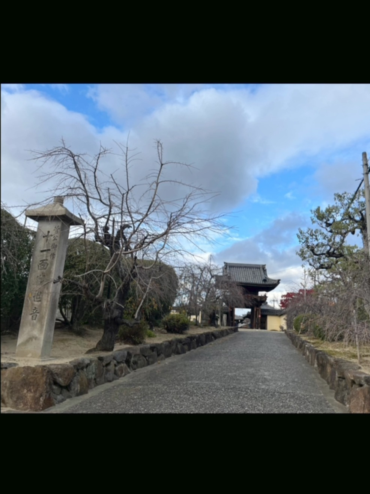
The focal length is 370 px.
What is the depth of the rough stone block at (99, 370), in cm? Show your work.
Edges: (99, 356), (99, 385)
True size ~ 34.7 cm
Size in the image = 385 - 356 = 29 px
Depth = focal length * true size / size in the image = 370 * 34.7 / 29 = 442.7 cm
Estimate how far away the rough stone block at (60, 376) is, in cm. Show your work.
Edges: (48, 368), (75, 369)
True size ~ 26.4 cm
Size in the image = sqrt((75 - 48)**2 + (369 - 368)**2) = 27 px
Depth = focal length * true size / size in the image = 370 * 26.4 / 27 = 361.8 cm
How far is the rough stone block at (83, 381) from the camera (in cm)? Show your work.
Edges: (81, 370), (83, 395)
True size ~ 26.1 cm
Size in the image = sqrt((83 - 81)**2 + (395 - 370)**2) = 25 px
Depth = focal length * true size / size in the image = 370 * 26.1 / 25 = 386.3 cm
